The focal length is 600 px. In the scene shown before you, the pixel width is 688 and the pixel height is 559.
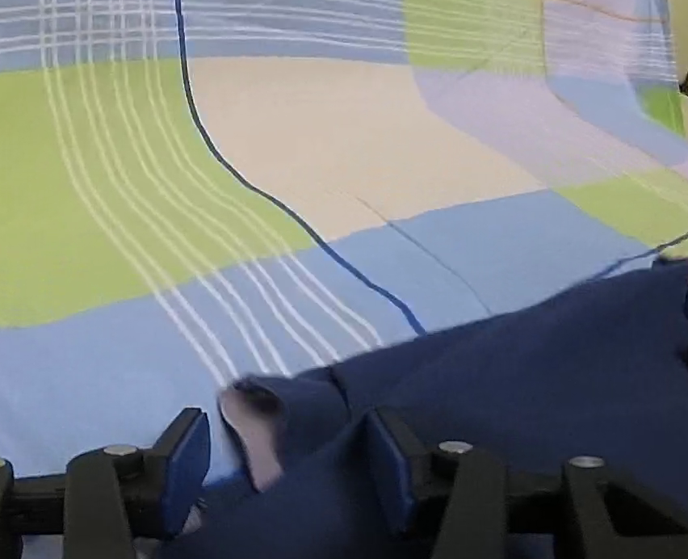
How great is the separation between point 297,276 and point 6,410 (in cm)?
11.5

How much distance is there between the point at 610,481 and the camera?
0.082 metres

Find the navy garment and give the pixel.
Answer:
(568, 395)

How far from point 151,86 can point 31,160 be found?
0.247ft

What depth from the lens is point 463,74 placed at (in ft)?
1.411

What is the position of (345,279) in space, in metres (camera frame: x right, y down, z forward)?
(0.000, 0.000, 0.227)

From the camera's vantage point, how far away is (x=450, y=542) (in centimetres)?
7.1

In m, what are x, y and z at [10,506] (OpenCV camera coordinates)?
(-0.055, 0.038, 0.083)

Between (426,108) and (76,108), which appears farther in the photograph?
(426,108)

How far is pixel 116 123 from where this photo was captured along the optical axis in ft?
0.859

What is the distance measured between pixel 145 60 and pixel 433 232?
0.536 ft

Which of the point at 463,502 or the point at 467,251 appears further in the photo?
the point at 467,251

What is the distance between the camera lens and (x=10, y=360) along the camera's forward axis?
15.9 centimetres

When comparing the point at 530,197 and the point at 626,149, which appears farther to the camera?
the point at 626,149

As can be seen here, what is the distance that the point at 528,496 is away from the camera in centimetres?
8.8

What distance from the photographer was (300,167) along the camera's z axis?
0.960 feet

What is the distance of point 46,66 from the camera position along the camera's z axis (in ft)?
0.778

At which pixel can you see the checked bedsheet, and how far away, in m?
(91, 145), 0.250 m

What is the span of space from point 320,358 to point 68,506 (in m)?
0.116
